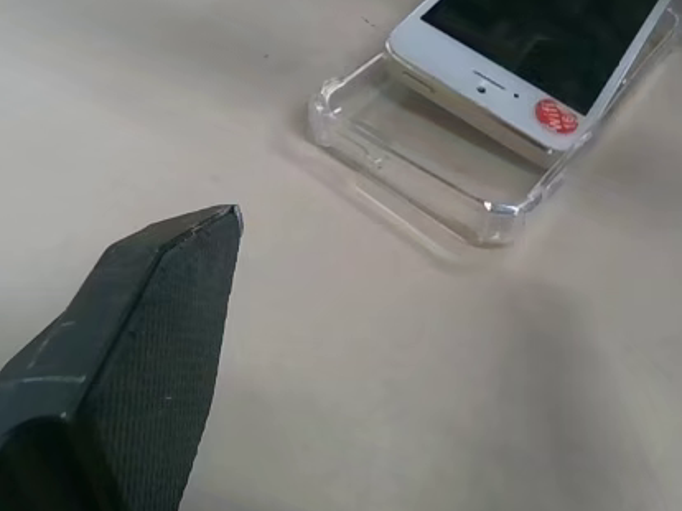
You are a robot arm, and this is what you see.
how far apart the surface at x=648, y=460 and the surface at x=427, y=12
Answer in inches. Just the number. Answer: 4.6
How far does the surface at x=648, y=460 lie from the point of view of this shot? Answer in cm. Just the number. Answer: 11.0
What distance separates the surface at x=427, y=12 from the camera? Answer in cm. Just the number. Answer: 16.3
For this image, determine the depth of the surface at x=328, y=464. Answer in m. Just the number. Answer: 0.108
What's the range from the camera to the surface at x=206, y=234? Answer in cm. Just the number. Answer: 8.9
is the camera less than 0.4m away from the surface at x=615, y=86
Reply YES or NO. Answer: YES.
